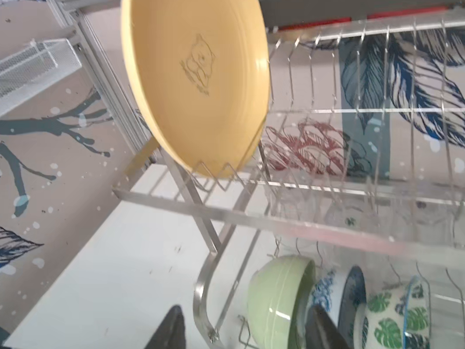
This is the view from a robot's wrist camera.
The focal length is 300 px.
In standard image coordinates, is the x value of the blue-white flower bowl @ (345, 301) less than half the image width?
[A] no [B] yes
[A] no
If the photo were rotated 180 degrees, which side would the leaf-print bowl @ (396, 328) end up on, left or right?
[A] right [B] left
[B] left
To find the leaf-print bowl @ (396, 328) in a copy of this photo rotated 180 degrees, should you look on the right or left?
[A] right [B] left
[B] left
